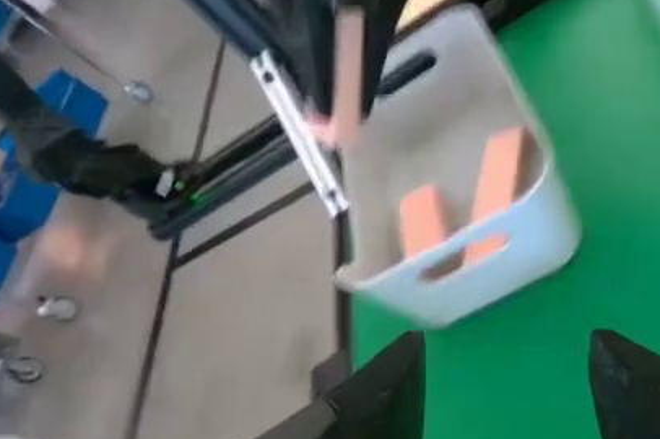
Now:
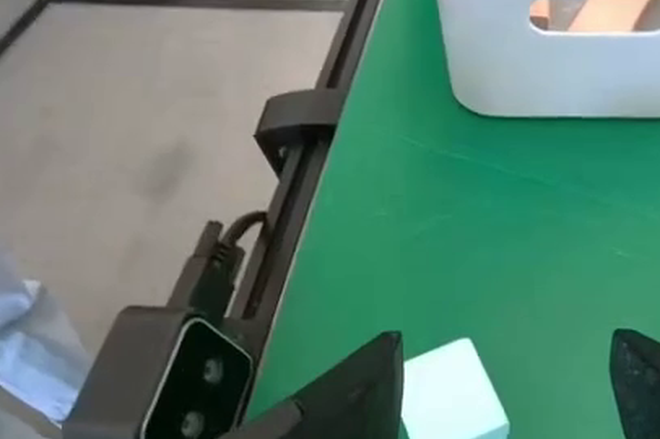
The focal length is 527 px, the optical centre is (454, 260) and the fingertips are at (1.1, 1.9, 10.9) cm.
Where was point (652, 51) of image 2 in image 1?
[510, 254]
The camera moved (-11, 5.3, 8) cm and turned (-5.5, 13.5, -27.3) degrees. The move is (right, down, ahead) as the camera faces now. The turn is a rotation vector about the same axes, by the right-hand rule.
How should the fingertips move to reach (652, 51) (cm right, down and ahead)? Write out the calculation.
Match in image 1: (510, 254)
Lens distortion: small
Corrected for the turn = (510, 254) rotated by (5.5, -13.5, 27.3) degrees = (398, 202)
Disparity in x = 398 - 652 = -254 px
Pixels from centre = 398 - 454 = -56 px
Depth = (focal length * move right - pixels from centre * move ahead) / disparity = (527 * (-11) - (-56) * 8) / (-254) = (-5797 - (-448)) / (-254) = -5349 / (-254) = 21.1 cm
Right of the camera: about 8.0 cm
Down from the camera: about -8.5 cm
Offset = (right, down, depth) - fingertips = (8.0, -8.5, 21.1) - (1.1, 1.9, 10.9) = (6.9, -10.4, 10.2) cm
Between the fingers? no
